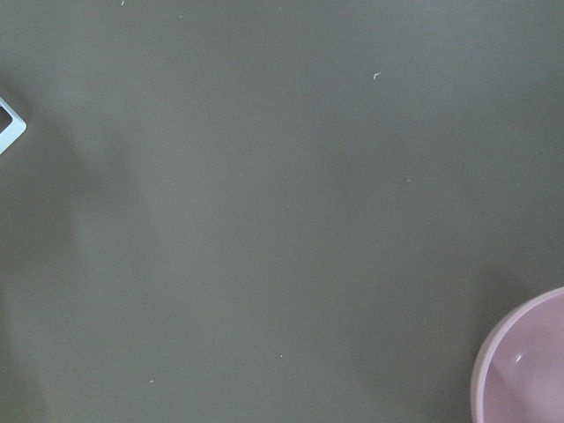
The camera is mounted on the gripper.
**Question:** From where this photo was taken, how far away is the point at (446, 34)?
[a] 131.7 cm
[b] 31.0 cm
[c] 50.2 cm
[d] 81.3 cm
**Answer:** b

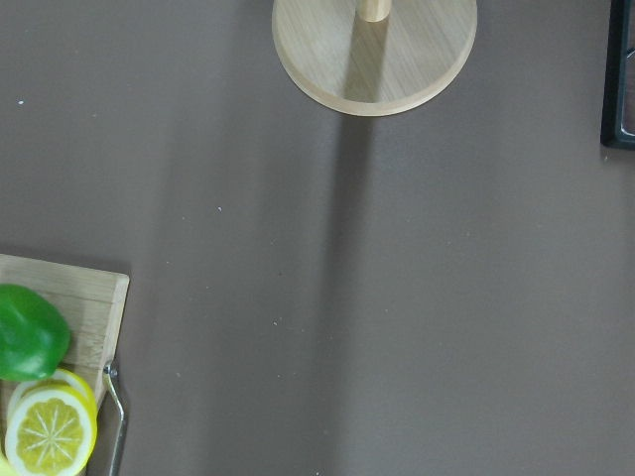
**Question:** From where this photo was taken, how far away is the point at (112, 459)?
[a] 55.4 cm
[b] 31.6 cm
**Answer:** b

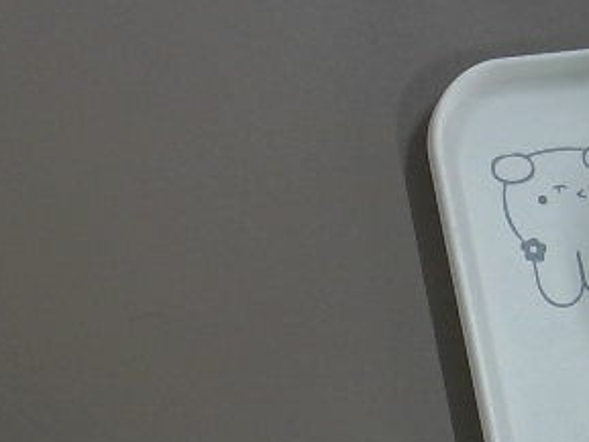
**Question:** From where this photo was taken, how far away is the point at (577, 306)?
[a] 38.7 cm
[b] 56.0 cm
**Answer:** a

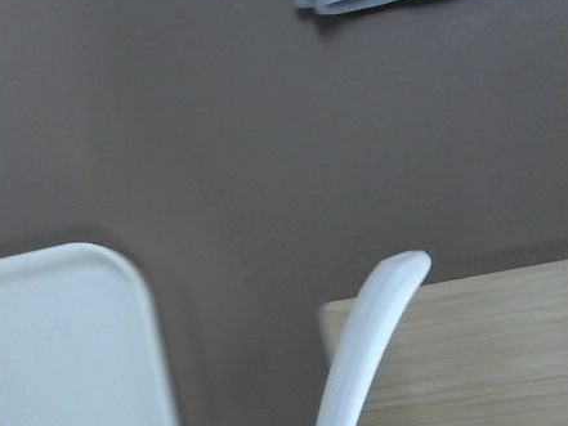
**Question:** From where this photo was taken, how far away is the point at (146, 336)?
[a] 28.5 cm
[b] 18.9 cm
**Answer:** a

